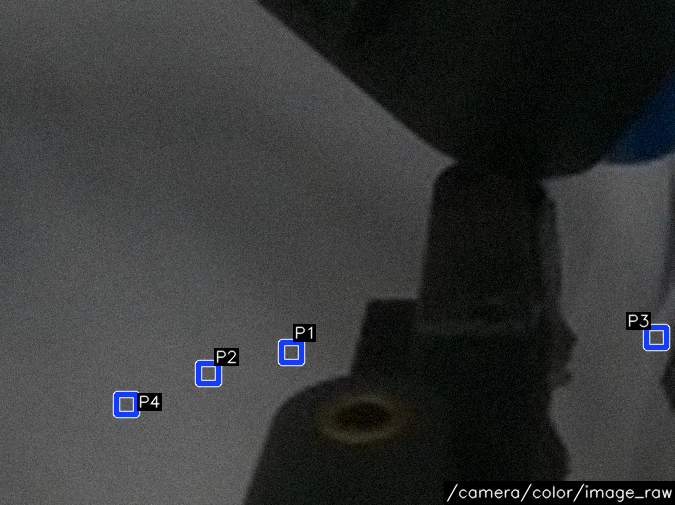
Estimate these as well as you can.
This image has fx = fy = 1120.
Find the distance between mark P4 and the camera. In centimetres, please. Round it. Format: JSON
{"value_cm": 24}
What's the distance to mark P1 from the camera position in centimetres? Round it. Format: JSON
{"value_cm": 25}
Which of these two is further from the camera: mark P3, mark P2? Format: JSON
{"value": "mark P2"}
